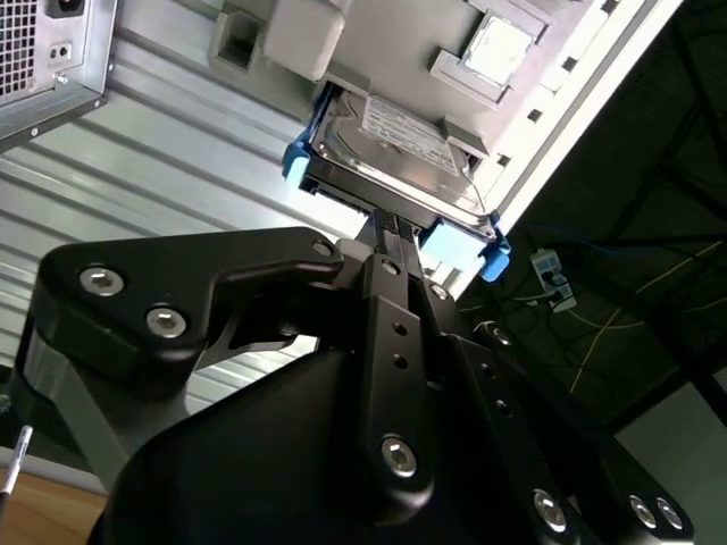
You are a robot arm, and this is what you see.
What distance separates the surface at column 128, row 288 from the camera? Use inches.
About 2.8 inches.

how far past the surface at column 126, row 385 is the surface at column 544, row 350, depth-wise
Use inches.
I'd say 58.4 inches.

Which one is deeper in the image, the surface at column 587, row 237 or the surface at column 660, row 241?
The surface at column 587, row 237 lies farther out.

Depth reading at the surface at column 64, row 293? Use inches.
I'd estimate 2.6 inches.

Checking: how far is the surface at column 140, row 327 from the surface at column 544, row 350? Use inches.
Estimated: 65.0 inches.

